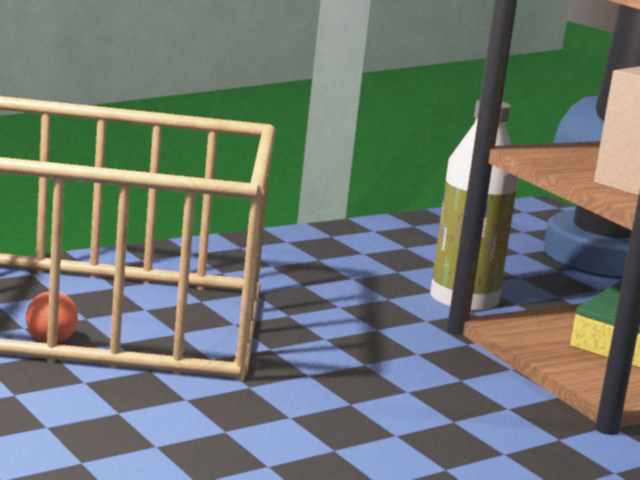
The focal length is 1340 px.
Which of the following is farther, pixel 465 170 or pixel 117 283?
pixel 465 170

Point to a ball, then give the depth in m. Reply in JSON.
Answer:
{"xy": [41, 317], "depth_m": 1.009}

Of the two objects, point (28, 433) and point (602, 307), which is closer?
point (28, 433)

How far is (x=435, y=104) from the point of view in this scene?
194.97 inches

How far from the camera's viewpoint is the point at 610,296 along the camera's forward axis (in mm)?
1129

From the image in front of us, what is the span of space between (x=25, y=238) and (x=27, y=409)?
2.23 m

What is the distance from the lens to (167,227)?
3.28 metres

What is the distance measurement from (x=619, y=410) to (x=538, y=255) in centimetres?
40.5

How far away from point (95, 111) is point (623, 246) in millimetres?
532

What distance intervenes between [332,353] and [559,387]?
180 millimetres

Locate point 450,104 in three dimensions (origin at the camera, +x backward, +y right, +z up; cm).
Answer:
(-498.0, 48.6, 50.4)

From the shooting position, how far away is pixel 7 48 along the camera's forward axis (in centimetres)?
408.1

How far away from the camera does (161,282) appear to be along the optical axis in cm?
117.3

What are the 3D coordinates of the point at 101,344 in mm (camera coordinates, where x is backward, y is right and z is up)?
(-1039, -170, -81)

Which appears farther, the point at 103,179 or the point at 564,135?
the point at 564,135

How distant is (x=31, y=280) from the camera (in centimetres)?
115.2

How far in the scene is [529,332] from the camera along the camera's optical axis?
3.694 feet

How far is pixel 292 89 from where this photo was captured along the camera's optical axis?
16.208 ft
